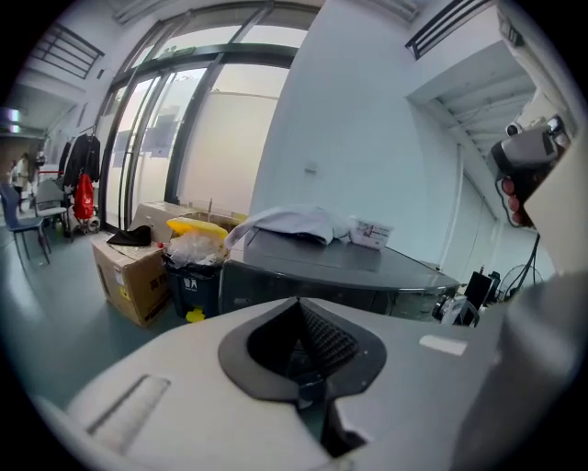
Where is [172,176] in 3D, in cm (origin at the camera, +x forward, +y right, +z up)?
(106.3, -124.7, 57.8)

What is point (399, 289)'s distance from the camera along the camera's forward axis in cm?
17.5

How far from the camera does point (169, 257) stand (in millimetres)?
592

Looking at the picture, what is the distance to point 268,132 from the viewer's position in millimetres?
848

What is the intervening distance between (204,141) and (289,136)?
2.984 ft

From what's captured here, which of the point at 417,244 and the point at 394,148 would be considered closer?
the point at 394,148

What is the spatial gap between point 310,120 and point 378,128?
0.595 metres

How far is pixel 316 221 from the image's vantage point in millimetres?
345

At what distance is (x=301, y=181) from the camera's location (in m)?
0.964

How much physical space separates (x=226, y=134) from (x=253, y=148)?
0.318 metres

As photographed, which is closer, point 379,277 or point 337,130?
point 379,277

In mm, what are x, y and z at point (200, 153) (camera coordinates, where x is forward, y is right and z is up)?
(1098, -941, 793)

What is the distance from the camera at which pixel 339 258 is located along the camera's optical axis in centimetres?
26.9

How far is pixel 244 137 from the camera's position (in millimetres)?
1116

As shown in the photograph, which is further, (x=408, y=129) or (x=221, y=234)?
(x=408, y=129)

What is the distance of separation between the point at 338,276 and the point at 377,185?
114.4 centimetres

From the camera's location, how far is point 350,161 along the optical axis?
3.168 ft

